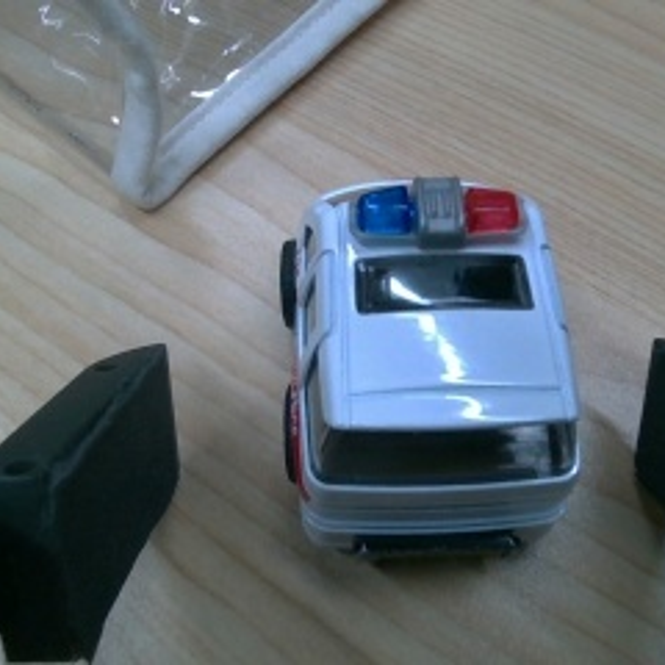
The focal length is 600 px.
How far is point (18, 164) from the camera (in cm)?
13.5
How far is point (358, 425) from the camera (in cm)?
7.4
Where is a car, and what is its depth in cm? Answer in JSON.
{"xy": [433, 367], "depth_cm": 7.7}
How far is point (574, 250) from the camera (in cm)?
12.4
